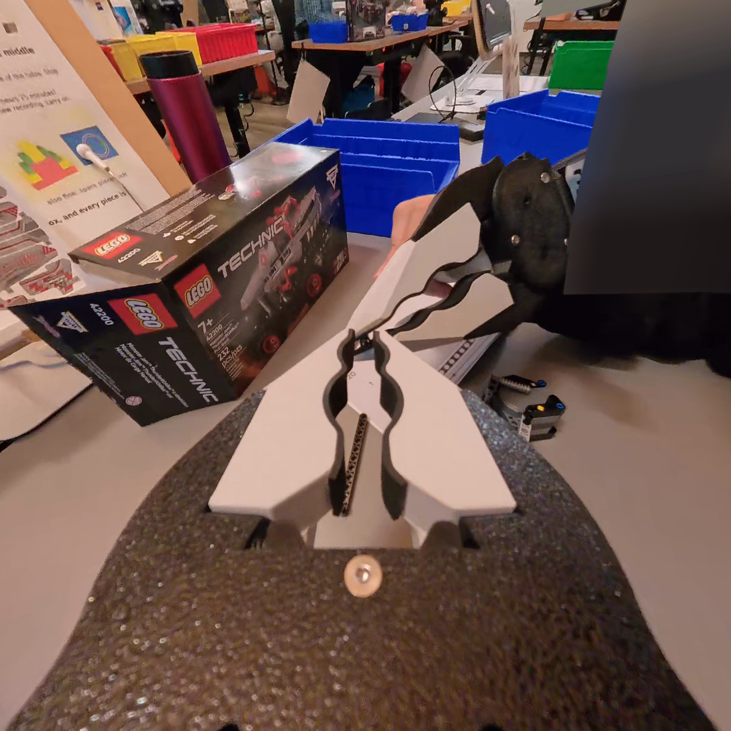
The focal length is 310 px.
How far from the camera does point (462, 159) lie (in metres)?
0.705

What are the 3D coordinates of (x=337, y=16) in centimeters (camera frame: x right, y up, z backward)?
(-22.1, 279.1, -245.0)

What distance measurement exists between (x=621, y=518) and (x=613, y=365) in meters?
0.157

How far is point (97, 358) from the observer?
0.741 ft

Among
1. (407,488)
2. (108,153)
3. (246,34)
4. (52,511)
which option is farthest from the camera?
(246,34)

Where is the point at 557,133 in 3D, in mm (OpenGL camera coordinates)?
(340, 410, -542)

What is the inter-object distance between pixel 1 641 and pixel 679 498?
47.7 centimetres

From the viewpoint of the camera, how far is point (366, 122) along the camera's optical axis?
0.550m

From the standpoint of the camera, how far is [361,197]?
449 mm

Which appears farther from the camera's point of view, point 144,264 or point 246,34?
point 246,34

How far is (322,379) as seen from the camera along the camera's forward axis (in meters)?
0.101

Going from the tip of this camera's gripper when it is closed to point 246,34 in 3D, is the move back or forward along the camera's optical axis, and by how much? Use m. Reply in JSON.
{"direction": "forward", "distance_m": 1.423}

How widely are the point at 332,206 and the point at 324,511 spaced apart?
1.202 ft

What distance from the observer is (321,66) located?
104.90 inches

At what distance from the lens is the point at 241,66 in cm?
153.2

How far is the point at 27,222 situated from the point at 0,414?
0.198 meters

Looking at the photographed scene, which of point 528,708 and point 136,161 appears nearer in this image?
point 528,708

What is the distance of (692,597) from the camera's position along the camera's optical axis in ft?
0.640

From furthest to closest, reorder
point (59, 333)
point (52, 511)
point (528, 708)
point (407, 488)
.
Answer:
point (52, 511), point (59, 333), point (407, 488), point (528, 708)

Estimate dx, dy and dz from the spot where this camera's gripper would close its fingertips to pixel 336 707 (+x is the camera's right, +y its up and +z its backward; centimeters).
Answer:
(-0.4, -5.7, 11.5)

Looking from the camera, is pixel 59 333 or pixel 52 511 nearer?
pixel 59 333

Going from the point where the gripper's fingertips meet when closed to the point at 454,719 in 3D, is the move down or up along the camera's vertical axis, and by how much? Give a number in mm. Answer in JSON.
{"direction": "down", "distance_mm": 57}

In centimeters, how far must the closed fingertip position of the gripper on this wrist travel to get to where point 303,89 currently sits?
357.0

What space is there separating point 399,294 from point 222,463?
11.5 cm

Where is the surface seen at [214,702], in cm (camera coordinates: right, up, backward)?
(-1.9, -4.2, -3.8)

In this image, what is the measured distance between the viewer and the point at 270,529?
0.061 meters

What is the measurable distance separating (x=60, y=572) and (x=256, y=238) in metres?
0.288
